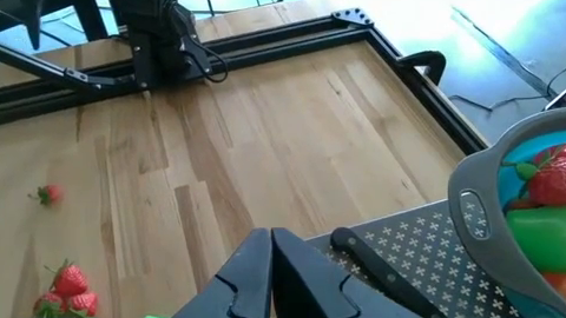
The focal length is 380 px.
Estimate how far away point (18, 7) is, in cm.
74.5
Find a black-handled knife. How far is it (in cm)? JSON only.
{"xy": [347, 244], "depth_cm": 30.3}
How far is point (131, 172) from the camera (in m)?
0.550
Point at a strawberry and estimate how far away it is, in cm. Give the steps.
Pixel: (70, 280)
Endpoints: (55, 273), (87, 289)
Size in pixels = sqrt((87 - 55)^2 + (289 - 273)^2) = 36 px
Actual size ≈ 4.0 cm
Depth = focal length * actual size / size in pixels = 380 * 4.0 / 36 = 42.2 cm
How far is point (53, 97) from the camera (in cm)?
64.0
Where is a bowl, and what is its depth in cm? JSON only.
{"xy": [481, 179], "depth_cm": 25.0}
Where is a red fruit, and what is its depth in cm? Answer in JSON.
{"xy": [83, 303], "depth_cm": 41.3}
